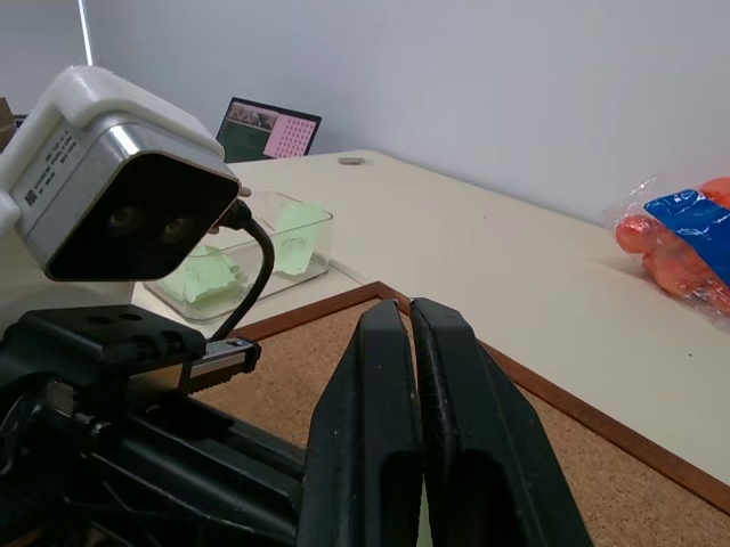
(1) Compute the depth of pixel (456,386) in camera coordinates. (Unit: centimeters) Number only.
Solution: 6.6
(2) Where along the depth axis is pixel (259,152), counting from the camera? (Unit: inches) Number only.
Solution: 40.6
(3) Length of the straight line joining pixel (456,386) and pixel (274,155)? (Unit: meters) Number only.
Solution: 1.007
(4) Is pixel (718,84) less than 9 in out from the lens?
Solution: No.
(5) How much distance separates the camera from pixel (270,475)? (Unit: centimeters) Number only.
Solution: 9.5
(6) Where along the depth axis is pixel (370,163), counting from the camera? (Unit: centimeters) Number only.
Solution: 81.7
